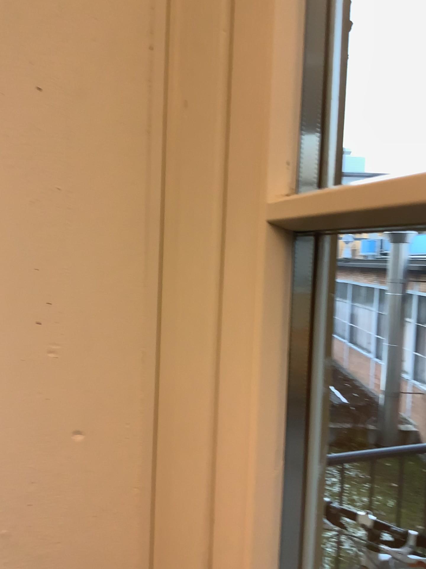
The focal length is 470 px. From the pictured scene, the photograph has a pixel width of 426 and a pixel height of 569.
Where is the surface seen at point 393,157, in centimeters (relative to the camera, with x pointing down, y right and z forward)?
(-20, 30, 78)

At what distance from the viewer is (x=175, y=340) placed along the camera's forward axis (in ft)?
1.89

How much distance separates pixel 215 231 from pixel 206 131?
11 centimetres

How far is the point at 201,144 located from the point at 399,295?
0.46m

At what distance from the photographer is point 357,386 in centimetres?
77

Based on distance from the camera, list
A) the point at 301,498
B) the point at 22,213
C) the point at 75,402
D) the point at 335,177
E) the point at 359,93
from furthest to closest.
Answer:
1. the point at 359,93
2. the point at 75,402
3. the point at 22,213
4. the point at 335,177
5. the point at 301,498

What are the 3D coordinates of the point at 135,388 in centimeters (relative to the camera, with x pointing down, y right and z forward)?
(15, -10, 62)

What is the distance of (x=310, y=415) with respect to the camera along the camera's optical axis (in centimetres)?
44

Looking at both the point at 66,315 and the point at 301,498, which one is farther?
the point at 66,315

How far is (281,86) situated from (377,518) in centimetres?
73

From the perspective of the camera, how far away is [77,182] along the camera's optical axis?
58 cm

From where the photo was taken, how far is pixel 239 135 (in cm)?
45

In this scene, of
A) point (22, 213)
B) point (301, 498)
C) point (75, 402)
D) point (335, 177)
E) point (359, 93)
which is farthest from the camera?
point (359, 93)

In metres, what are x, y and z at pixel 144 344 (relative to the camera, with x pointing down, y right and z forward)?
(0.09, -0.09, 0.62)

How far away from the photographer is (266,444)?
41 cm

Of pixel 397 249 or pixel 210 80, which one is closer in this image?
pixel 210 80

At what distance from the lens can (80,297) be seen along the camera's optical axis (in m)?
0.59

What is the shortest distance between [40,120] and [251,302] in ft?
1.13

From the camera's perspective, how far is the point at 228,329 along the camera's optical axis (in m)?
0.46

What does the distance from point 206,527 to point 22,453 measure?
242mm

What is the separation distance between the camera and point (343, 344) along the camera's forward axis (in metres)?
0.76

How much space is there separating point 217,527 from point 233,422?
11 centimetres

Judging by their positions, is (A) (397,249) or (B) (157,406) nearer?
(B) (157,406)
